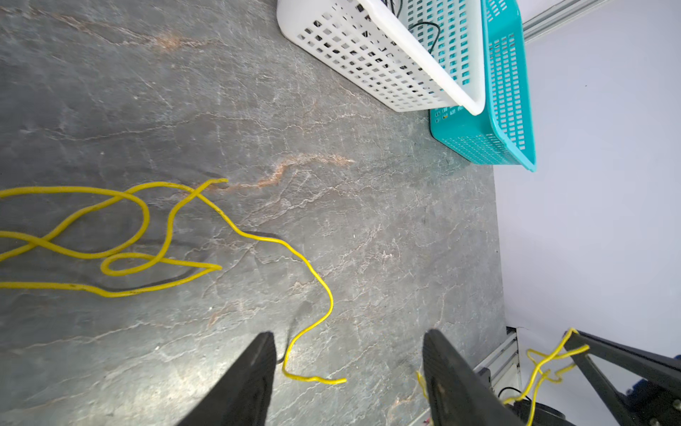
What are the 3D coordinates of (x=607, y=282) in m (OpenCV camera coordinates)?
(0.559, 0.145, 0.510)

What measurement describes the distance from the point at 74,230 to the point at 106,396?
0.289 ft

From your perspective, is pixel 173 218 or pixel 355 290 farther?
pixel 355 290

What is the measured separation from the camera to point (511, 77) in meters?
0.51

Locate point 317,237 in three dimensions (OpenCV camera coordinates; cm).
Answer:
(-2.7, 2.6, 23.7)

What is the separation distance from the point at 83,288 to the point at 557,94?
867 millimetres

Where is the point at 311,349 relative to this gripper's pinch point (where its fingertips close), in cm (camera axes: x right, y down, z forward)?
(-3.0, 7.0, 12.7)

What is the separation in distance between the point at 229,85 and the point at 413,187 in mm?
266

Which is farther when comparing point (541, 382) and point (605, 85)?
point (541, 382)

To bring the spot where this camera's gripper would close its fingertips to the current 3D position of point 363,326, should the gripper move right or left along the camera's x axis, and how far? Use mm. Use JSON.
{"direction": "right", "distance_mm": 21}

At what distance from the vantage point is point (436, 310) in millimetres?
370

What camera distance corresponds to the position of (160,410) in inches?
5.83

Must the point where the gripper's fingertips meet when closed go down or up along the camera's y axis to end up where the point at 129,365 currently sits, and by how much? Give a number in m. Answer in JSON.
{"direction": "down", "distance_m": 0.035}

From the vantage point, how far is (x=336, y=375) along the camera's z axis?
0.24 metres

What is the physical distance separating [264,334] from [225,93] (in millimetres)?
180

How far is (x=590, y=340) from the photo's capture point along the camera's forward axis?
20.7 centimetres

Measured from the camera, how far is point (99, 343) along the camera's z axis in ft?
0.44

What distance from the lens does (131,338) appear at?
143 millimetres

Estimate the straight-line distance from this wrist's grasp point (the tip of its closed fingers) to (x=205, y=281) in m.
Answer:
0.12

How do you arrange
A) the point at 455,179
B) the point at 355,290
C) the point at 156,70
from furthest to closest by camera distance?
the point at 455,179, the point at 355,290, the point at 156,70

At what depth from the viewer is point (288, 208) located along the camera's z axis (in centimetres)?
22.0

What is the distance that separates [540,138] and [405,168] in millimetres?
497

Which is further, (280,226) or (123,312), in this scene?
(280,226)

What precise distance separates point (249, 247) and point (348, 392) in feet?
0.57

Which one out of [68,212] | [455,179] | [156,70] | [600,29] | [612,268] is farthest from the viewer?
[600,29]

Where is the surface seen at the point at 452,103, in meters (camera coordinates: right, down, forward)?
(0.126, -0.116, 0.281)

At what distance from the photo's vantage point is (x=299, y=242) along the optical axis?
22.4 centimetres
